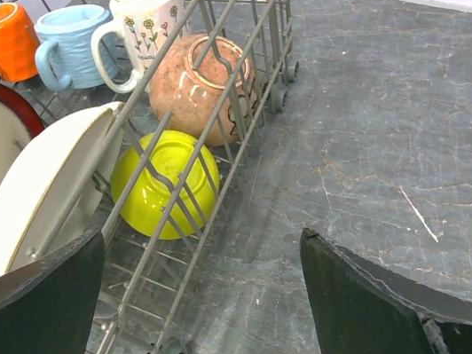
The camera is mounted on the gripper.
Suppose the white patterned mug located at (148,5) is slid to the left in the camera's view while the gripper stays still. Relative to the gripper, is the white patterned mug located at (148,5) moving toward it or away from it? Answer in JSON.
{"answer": "away from it"}

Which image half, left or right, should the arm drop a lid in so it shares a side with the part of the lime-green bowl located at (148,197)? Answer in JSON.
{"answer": "left"}

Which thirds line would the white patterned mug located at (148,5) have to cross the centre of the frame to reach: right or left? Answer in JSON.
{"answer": "right"}

